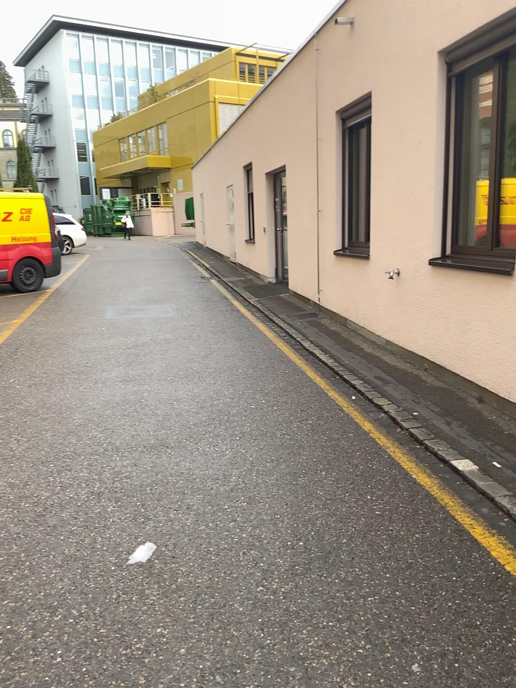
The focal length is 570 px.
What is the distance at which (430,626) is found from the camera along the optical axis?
7.16 feet

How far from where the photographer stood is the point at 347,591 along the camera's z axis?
2375 millimetres

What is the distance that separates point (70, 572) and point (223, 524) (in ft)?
2.47

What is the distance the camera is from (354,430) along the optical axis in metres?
4.08

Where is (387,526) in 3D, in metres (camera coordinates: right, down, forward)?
(0.65, 0.95, 2.86)

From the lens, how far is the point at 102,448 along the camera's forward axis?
3746 mm

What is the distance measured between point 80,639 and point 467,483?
7.19 ft

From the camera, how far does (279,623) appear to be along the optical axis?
2189 mm

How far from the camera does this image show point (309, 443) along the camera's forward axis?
12.7ft

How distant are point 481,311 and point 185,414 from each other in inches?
94.4

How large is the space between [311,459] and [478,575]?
132 centimetres

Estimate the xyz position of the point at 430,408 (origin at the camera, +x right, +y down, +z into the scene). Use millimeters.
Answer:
(1327, 552, 4375)

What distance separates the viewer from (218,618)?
2.21 metres

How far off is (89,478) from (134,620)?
1.29 meters

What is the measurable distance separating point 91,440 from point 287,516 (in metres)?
1.58

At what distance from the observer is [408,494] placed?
3.18 meters

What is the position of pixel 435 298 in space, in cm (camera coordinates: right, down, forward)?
(153, -33, 488)

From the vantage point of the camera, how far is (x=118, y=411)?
4352 mm
